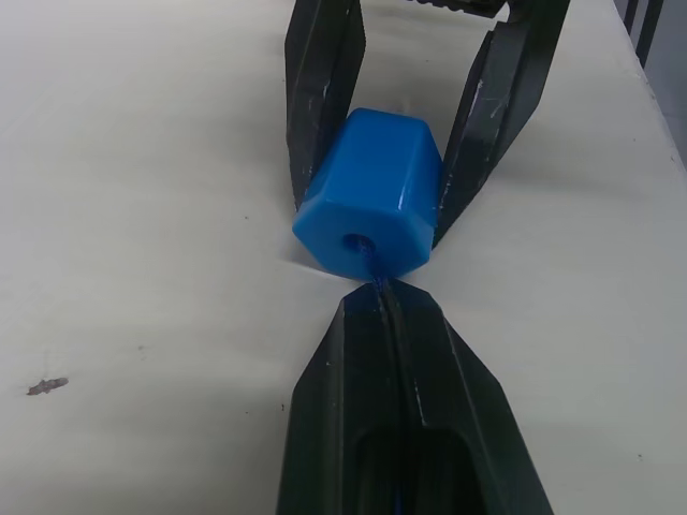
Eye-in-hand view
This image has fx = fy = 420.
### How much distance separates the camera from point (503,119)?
9.3 cm

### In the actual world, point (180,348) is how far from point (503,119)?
8.8 cm

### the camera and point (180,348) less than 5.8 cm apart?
No

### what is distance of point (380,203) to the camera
8.8 cm

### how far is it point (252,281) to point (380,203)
3.8 cm

